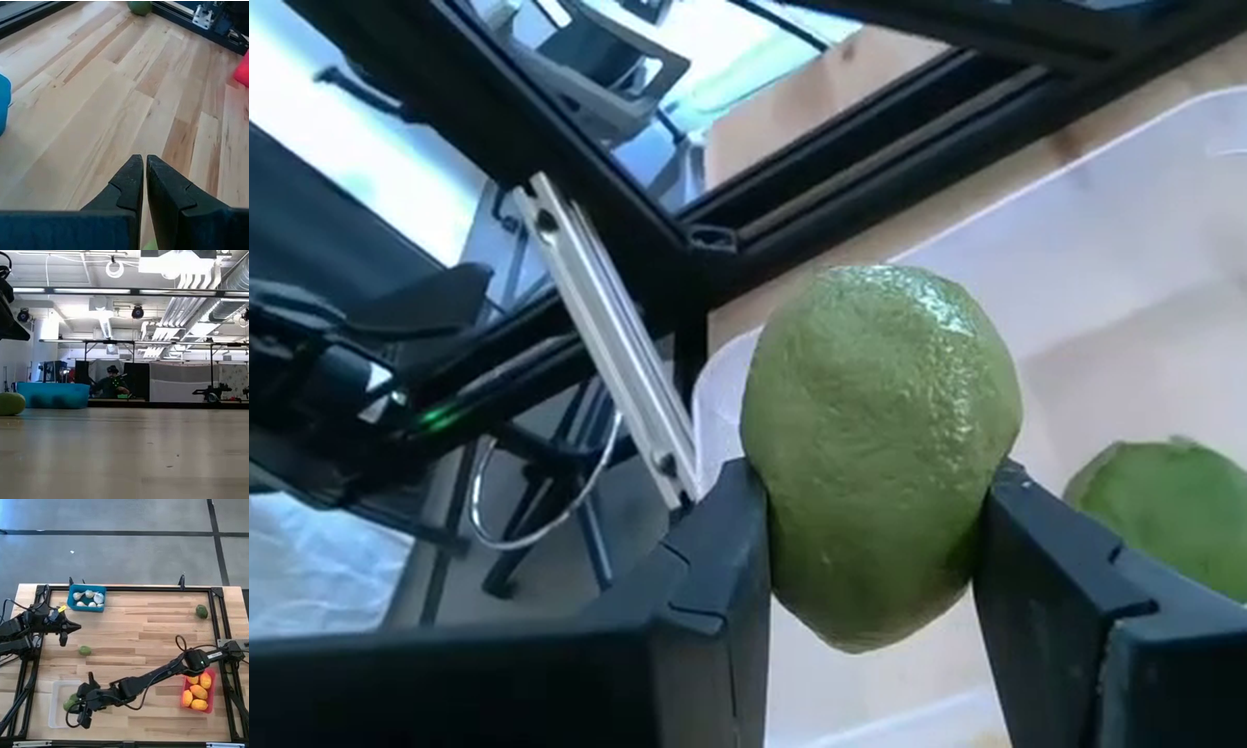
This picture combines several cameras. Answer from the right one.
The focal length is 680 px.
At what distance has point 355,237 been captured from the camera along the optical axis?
241.7cm

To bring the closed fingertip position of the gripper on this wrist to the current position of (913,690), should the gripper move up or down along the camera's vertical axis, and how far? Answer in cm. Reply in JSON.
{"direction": "down", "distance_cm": 7.6}

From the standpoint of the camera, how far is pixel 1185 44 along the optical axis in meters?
0.255

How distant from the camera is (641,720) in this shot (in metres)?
0.036

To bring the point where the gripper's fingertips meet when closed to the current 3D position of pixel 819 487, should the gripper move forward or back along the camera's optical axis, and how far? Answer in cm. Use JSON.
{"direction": "back", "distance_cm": 1.8}

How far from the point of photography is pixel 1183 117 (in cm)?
16.7

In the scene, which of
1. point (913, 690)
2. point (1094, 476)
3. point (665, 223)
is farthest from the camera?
point (665, 223)

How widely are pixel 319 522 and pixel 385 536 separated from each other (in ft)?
0.571

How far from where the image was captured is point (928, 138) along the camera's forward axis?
300 millimetres

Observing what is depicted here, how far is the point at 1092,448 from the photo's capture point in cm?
20.2

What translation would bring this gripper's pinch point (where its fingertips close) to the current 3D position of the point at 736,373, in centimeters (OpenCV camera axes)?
(-2.6, -1.9, 12.2)

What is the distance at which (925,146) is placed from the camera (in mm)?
301

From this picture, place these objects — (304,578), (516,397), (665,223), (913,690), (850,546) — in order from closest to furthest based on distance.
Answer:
(850,546)
(913,690)
(665,223)
(516,397)
(304,578)

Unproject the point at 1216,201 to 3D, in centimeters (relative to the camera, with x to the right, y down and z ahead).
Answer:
(14.1, -5.2, 18.7)

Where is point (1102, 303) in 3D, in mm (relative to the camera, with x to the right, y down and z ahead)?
(121, -24, 217)

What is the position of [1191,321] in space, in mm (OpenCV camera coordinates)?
(144, -17, 204)

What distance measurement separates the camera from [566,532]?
1681mm

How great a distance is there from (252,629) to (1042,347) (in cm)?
222.3

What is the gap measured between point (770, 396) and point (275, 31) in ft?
10.351

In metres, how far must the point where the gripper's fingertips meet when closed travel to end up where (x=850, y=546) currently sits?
0.022

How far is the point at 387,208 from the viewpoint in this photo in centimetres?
260.1

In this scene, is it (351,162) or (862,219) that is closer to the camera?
(862,219)

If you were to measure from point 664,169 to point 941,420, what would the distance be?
2.132m

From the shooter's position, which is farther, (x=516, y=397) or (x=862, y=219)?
(x=516, y=397)

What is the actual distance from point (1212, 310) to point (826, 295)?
172mm

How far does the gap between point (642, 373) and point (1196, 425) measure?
0.682 ft

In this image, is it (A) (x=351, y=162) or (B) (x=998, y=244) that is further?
(A) (x=351, y=162)
